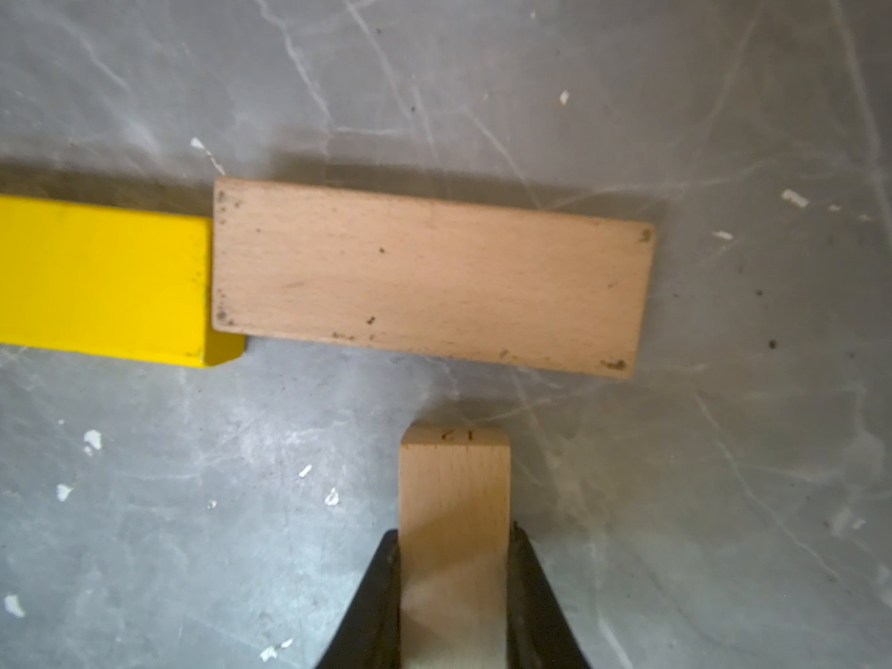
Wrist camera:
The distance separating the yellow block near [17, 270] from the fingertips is 115 mm.
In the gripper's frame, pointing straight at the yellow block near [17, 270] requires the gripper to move up.
